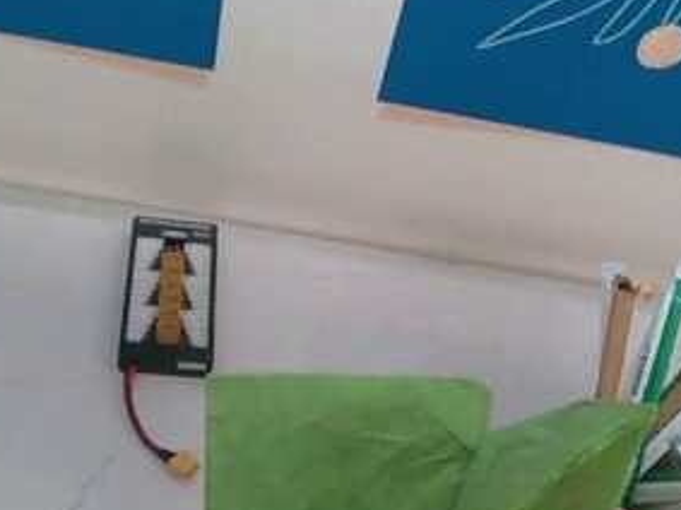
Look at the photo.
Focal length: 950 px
The distance from the camera to the small black board located at (172,292) is 698 millimetres.
From the lens, pixel (376,241) is about 817 millimetres away.
The depth of pixel (350,186) is 783 millimetres.
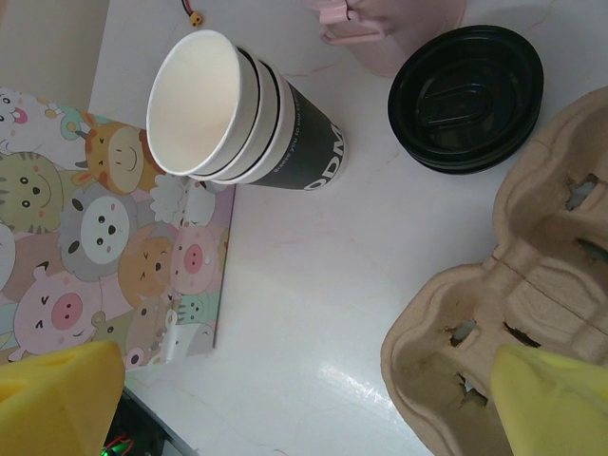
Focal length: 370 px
The distance from the camera to pixel (48,102) is 246 millimetres.
From the lens, the loose black lid located at (465,95) is about 245 millimetres away.
The depth of pixel (454,256) is 265 millimetres.
